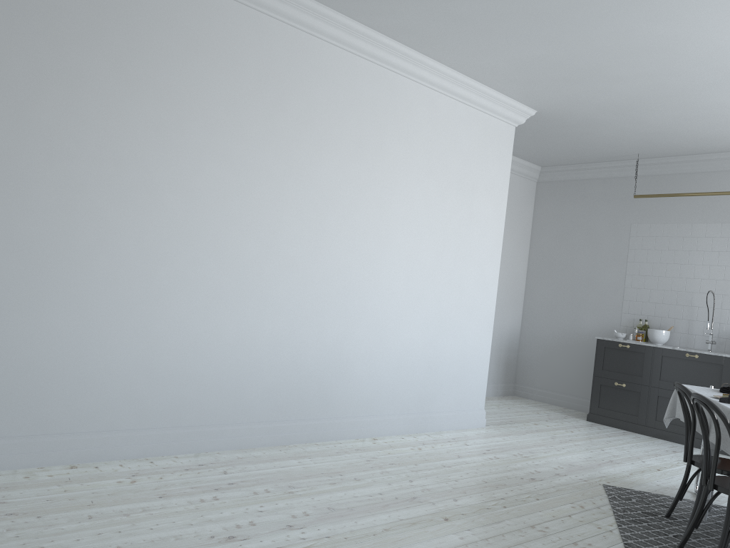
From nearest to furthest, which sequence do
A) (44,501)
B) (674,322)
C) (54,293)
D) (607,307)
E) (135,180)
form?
1. (44,501)
2. (54,293)
3. (135,180)
4. (674,322)
5. (607,307)

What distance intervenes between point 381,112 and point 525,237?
453cm

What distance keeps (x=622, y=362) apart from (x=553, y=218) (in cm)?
247

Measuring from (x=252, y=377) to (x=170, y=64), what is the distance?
7.37 feet

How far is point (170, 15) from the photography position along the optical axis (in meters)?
4.12

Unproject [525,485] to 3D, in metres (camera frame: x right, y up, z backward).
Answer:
(1.15, -1.52, -4.54)

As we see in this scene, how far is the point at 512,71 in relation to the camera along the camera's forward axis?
18.5ft

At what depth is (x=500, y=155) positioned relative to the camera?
21.4 feet

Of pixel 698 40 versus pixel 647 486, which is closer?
pixel 698 40

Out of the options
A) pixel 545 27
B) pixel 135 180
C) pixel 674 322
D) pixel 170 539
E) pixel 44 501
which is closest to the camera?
pixel 170 539

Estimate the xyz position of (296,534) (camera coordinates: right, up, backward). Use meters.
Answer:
(-0.34, -1.30, -3.17)

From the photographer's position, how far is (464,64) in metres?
5.60

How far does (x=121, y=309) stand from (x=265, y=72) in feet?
6.48

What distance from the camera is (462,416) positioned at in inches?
249

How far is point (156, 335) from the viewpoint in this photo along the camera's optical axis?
417 centimetres

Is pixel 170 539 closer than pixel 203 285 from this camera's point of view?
Yes

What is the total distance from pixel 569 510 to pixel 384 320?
2177mm

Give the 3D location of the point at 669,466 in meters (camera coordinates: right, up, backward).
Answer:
(2.75, -1.74, -5.73)

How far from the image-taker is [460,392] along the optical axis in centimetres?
631

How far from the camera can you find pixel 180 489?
3.62 m

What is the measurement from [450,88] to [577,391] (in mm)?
4733

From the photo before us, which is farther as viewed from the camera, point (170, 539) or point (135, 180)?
point (135, 180)

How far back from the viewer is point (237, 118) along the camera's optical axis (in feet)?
14.7
